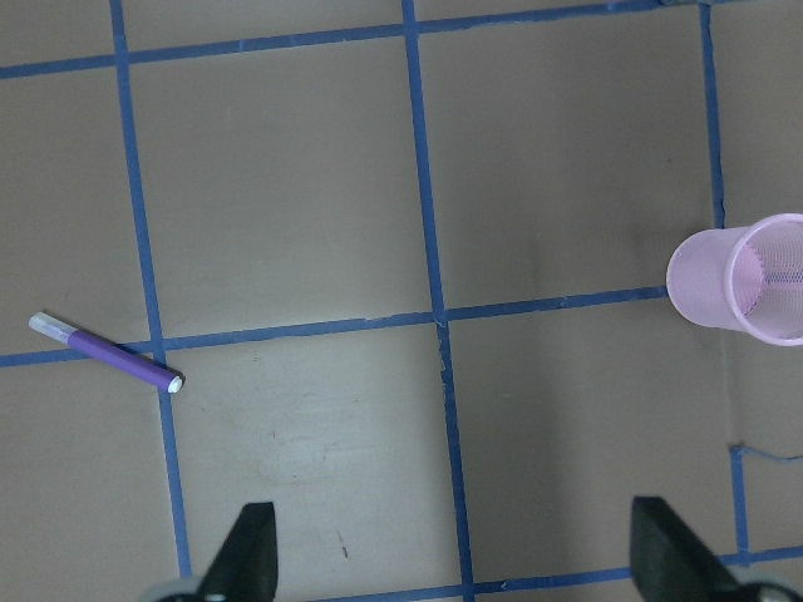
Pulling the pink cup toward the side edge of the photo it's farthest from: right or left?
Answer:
left
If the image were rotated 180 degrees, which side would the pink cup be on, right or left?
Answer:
left
